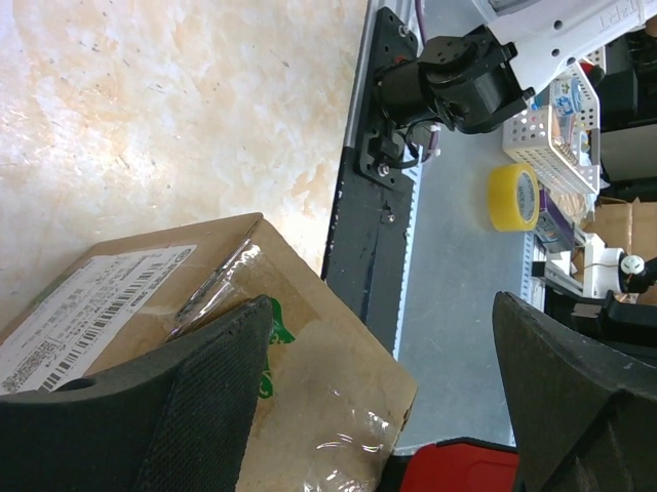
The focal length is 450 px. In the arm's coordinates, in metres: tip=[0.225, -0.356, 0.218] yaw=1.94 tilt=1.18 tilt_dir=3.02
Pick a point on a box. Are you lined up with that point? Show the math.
Box: pixel (154, 282)
Going straight down, the gripper lands at: (313, 300)
Offset right in the picture: about -0.045 m
Offset up in the picture: about 0.007 m
Picture right, in the arm's axes = (cos(yaw), sin(yaw)) = (cos(1.94), sin(1.94)) = (-0.361, 0.933)
Picture up, in the arm's axes = (-sin(yaw), cos(yaw)) = (-0.933, -0.361)
Move = offset right * picture right + offset up * picture up = -0.045 * (-0.361, 0.933) + 0.007 * (-0.933, -0.361) = (0.010, -0.045) m
Goal = tip + move = (0.225, -0.356) + (0.010, -0.045) = (0.235, -0.401) m
Length of the move = sqrt(0.010^2 + (-0.045)^2) = 0.046 m
Lined up (within 0.02 m)? 0.046 >= 0.02, so no
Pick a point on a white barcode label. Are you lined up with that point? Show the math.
White barcode label: pixel (48, 353)
Going straight down, the gripper lands at: (313, 300)
Offset right in the picture: about -0.065 m
Offset up in the picture: about -0.022 m
Picture right, in the arm's axes = (cos(yaw), sin(yaw)) = (cos(1.94), sin(1.94)) = (-0.361, 0.933)
Picture up, in the arm's axes = (-sin(yaw), cos(yaw)) = (-0.933, -0.361)
Move = offset right * picture right + offset up * picture up = -0.065 * (-0.361, 0.933) + (-0.022) * (-0.933, -0.361) = (0.044, -0.053) m
Goal = tip + move = (0.225, -0.356) + (0.044, -0.053) = (0.269, -0.409) m
Length of the move = sqrt(0.044^2 + (-0.053)^2) = 0.069 m
Lined up (within 0.02 m)? 0.069 >= 0.02, so no
